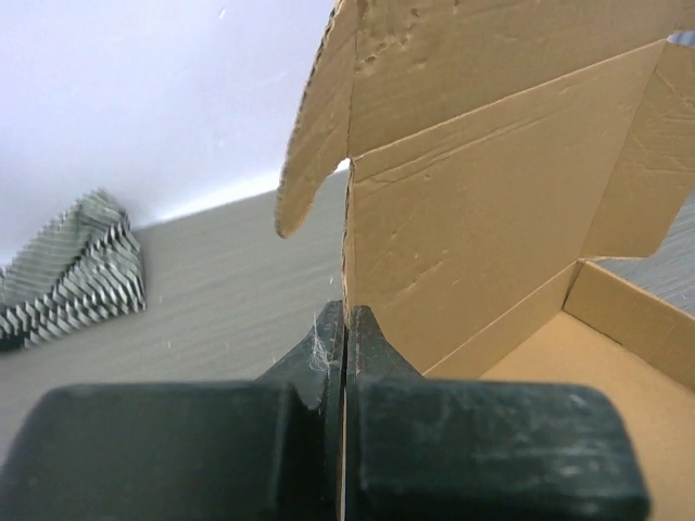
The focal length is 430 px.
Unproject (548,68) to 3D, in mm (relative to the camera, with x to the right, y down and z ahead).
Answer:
(89, -86, 188)

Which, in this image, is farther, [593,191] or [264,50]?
[264,50]

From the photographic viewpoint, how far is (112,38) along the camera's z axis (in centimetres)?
47.2

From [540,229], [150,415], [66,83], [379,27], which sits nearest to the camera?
[150,415]

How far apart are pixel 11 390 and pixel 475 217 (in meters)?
0.488

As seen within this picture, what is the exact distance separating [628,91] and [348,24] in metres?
0.219

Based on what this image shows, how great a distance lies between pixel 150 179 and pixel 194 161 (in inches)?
2.62

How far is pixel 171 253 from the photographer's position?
555 mm

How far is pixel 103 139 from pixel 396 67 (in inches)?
20.62

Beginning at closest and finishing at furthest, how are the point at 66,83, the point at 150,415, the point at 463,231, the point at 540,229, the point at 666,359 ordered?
the point at 150,415 → the point at 463,231 → the point at 540,229 → the point at 666,359 → the point at 66,83

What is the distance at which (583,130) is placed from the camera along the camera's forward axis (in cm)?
24.3

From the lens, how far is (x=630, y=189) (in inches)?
12.41

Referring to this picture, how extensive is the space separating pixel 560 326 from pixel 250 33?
47.7 cm

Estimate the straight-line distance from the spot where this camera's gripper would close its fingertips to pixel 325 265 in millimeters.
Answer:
352

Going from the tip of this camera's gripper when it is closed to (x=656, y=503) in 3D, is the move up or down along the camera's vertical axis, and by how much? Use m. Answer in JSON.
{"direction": "down", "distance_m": 0.148}

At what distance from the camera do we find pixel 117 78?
1.637 ft

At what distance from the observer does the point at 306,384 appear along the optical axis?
0.260ft

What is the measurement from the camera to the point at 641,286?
420 millimetres

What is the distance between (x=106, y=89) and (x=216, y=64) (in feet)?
0.434

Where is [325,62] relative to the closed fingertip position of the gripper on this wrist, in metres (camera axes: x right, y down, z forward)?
(-0.004, -0.073, -0.030)

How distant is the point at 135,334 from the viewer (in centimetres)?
46.3

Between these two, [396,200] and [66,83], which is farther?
[66,83]

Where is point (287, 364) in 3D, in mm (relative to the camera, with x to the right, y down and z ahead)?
(-13, 22, 92)

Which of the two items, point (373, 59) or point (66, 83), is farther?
point (66, 83)

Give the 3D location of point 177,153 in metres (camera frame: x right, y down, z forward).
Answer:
(-0.232, -0.148, 0.575)

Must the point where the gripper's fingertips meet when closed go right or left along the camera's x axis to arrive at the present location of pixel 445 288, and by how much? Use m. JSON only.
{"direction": "right", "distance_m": 0.054}

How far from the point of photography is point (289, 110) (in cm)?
58.5
